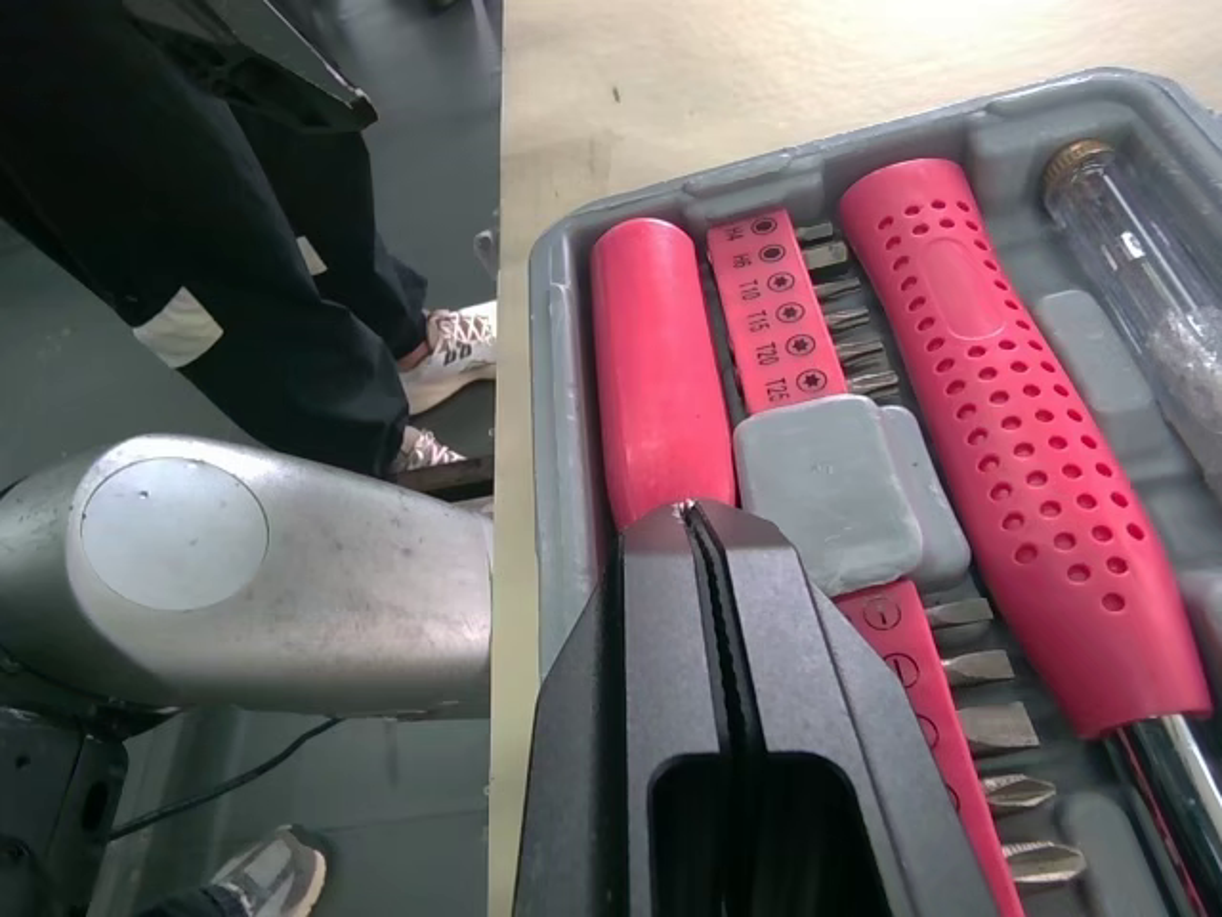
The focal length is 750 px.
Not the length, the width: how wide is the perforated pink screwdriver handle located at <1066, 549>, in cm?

2.1 cm

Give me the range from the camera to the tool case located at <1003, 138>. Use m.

0.137 m

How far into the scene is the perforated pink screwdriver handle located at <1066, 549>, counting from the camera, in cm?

9.7 cm

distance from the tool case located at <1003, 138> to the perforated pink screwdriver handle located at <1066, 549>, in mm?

82 mm

